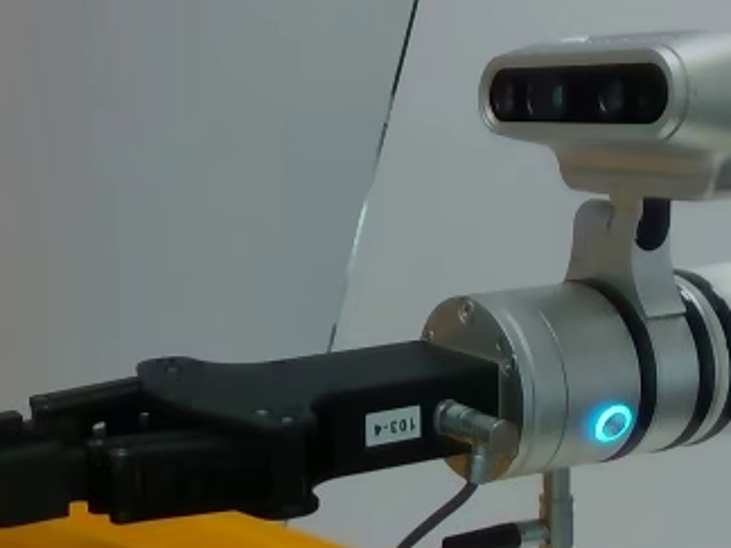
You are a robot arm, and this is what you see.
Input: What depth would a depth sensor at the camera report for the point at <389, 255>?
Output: I'd estimate 37.1 in.
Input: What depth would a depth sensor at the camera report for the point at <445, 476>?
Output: I'd estimate 35.8 in.
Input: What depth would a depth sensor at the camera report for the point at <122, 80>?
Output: I'd estimate 27.3 in.
